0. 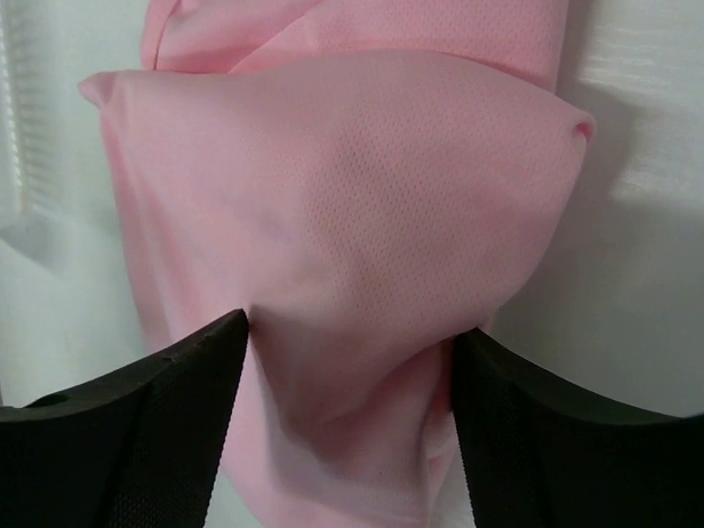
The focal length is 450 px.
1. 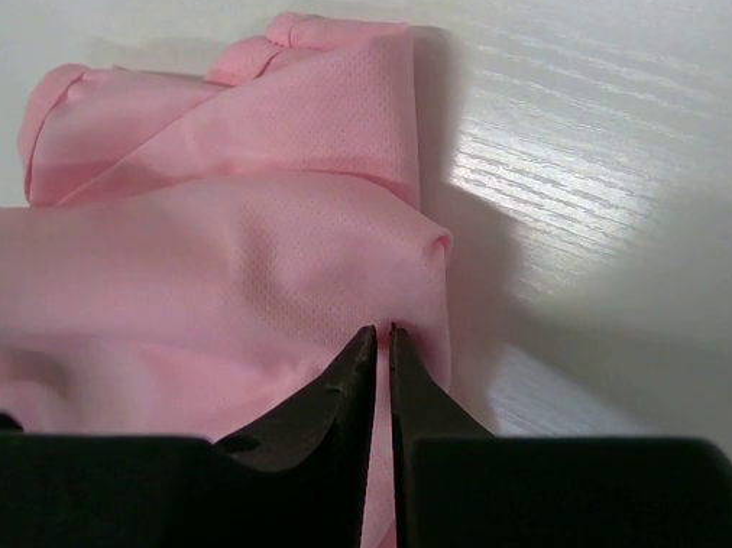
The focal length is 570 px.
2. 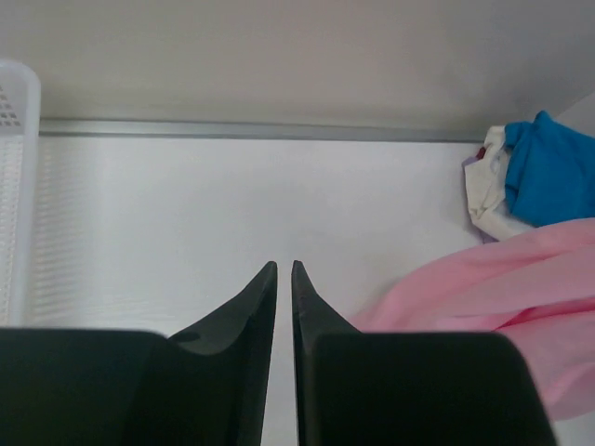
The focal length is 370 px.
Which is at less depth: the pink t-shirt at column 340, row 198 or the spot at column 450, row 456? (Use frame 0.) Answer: pink t-shirt at column 340, row 198
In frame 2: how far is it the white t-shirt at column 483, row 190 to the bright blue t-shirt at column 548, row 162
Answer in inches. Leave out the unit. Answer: 4.2
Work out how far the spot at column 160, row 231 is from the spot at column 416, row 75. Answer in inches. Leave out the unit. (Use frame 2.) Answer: 18.1
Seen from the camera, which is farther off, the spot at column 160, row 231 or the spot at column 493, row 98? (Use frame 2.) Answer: spot at column 493, row 98
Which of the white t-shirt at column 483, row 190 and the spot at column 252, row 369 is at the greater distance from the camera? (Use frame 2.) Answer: white t-shirt at column 483, row 190
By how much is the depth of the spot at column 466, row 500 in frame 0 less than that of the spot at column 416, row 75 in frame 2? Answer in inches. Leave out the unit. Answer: 16.1
